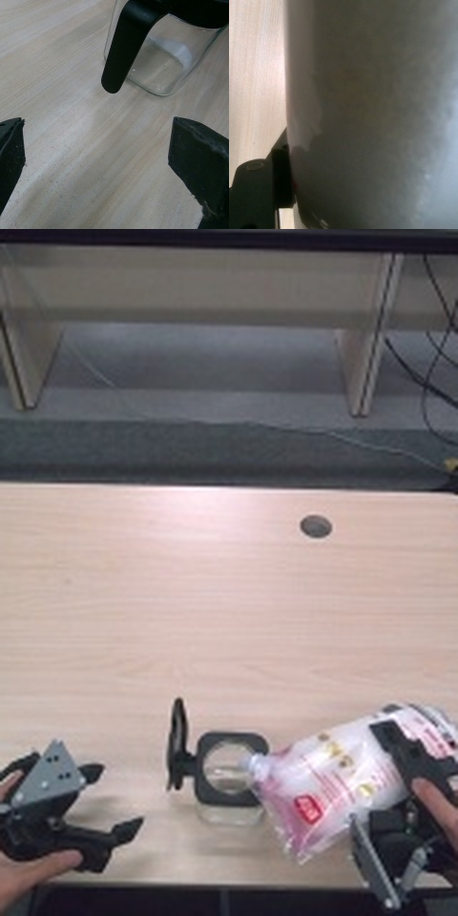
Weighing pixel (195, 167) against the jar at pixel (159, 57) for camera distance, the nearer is pixel (195, 167).
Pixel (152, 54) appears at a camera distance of 15.4 centimeters.
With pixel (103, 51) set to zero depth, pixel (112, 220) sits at -8.0 centimeters.
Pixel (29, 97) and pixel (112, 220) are 10.4 centimeters apart.
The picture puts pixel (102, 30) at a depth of 21.8 centimeters.
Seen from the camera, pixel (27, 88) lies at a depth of 15.7 centimeters.
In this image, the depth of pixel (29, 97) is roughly 15.3 centimeters.
